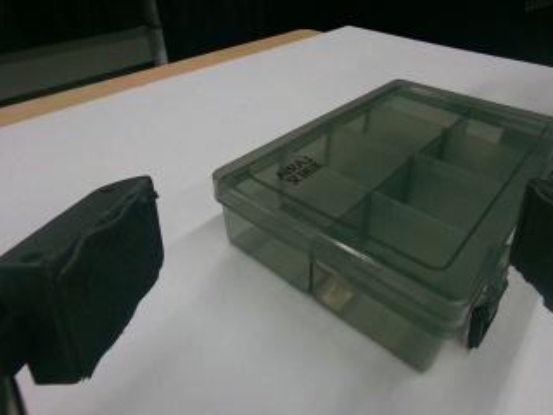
How far is pixel (130, 192) from where the picture was taken, in cm?
8.4
distance camera pixel (197, 277)
Use cm.
20.1
does pixel (52, 242) sit closer to the lens than pixel (481, 154) does
(yes/no)
yes
Tell me: pixel (260, 331) or pixel (498, 272), which is nearer the camera?
pixel (498, 272)
From the camera, how far is pixel (61, 391), in cm?
15.7
